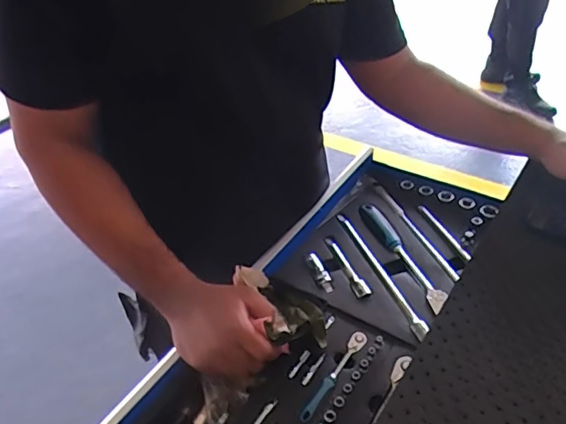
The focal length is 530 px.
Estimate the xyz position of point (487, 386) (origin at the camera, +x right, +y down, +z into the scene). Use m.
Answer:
(0.187, 0.161, 0.485)

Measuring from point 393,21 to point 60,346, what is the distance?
1.683m

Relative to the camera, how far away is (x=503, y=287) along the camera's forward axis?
22.72 inches

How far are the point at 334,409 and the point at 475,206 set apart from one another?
0.375 meters

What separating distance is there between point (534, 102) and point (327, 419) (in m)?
2.291

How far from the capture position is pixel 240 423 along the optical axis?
574 mm

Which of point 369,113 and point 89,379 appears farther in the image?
point 369,113

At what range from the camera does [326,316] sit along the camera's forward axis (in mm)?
656

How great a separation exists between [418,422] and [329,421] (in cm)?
11.6

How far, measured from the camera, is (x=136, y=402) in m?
0.561

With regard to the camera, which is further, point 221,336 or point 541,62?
point 541,62

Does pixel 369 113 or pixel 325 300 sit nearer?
pixel 325 300

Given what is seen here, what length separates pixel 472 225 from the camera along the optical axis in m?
0.746

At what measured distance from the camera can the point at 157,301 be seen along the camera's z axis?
617 millimetres

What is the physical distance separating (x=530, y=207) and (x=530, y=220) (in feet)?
0.076

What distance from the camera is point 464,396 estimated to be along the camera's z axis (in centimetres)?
48.1

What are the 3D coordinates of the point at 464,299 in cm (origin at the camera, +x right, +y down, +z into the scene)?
(19.4, 9.4, 56.6)

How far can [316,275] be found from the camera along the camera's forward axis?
2.333 feet

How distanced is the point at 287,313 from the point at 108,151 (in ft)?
0.996

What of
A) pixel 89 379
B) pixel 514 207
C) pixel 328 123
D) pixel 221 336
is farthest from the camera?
pixel 328 123

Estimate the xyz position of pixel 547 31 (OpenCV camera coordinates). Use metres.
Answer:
(1.184, -0.809, 2.363)

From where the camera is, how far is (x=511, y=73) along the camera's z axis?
246.2 cm

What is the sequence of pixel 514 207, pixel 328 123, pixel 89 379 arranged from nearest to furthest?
pixel 514 207, pixel 89 379, pixel 328 123
